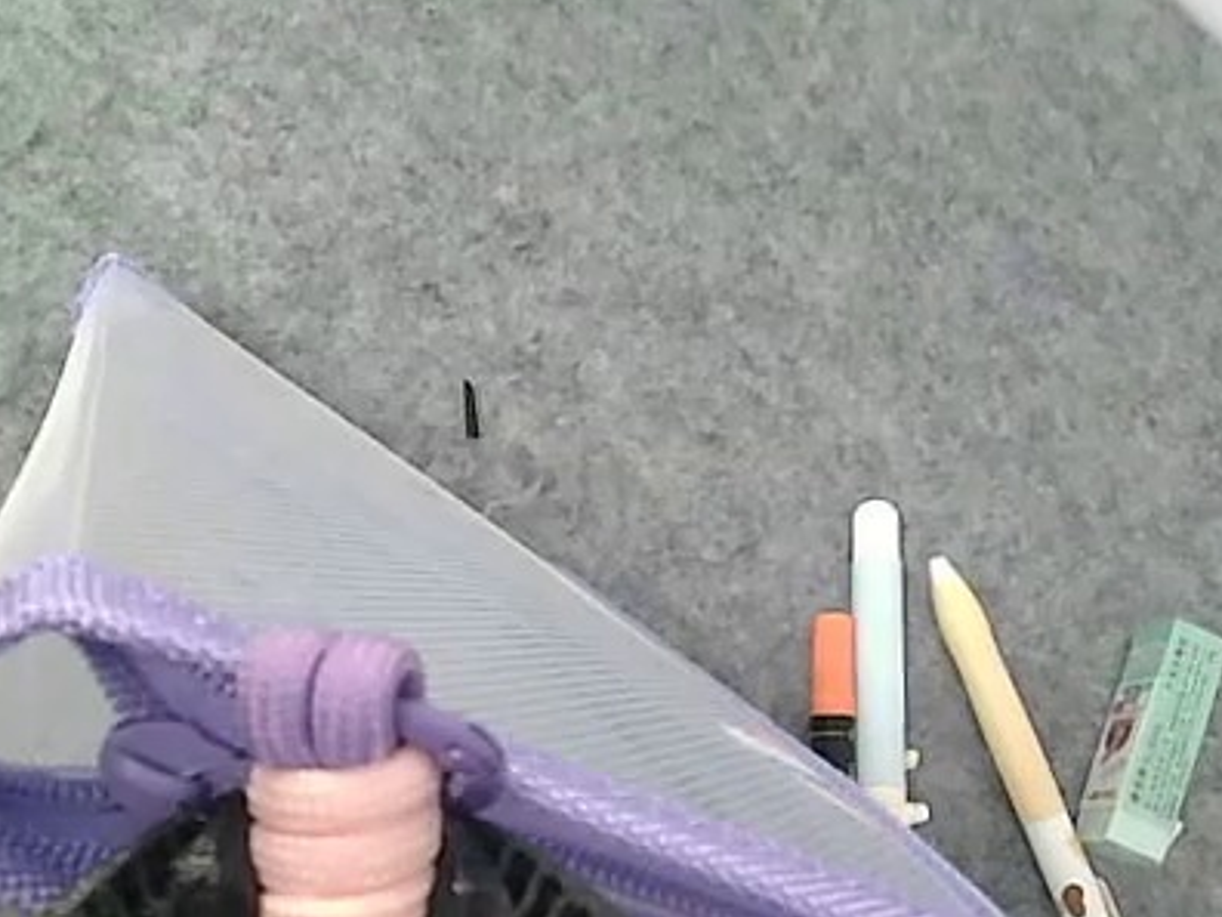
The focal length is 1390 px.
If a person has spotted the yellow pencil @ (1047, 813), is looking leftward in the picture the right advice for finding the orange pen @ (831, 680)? Yes
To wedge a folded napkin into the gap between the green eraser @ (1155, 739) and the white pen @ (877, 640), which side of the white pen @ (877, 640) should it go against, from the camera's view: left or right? Right
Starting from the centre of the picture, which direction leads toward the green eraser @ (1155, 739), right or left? Right
